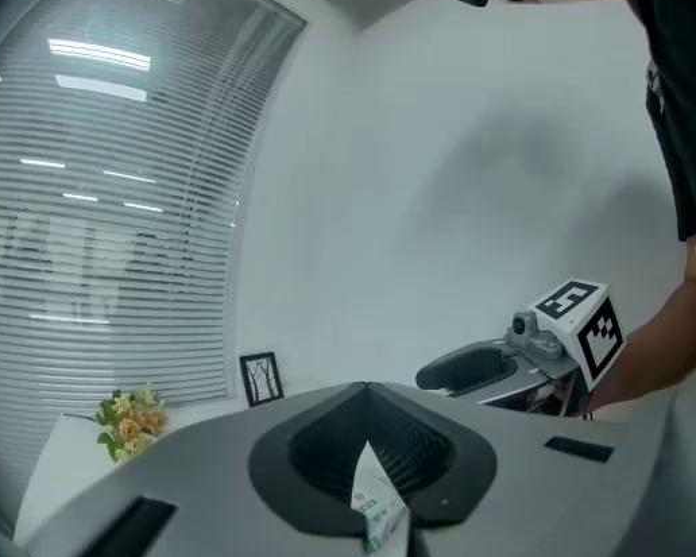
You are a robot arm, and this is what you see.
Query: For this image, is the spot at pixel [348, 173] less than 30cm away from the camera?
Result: No.
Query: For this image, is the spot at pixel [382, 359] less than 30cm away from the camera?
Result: No.
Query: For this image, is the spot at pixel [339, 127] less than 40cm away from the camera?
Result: No.
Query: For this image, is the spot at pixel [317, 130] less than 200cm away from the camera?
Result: Yes.
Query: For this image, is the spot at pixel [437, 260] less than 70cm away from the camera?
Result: Yes.
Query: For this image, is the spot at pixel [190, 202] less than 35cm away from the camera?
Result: No.
